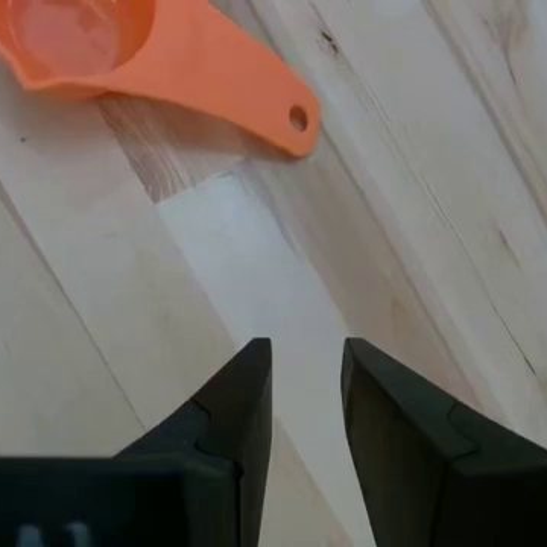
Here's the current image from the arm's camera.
Q1. Left or right of the gripper: the orange cup at pixel x=135, y=53? Tell me briefly.
A1. Left, I think.

Q2. Which one, up or down in the camera frame, makes the tool point straight at the orange cup at pixel x=135, y=53? Answer in a sentence.
A2. The gripper should go up.

Q3. How far does the hand have to reach forward to get level with the orange cup at pixel x=135, y=53? Tell me briefly.
A3. Around 83mm to go.

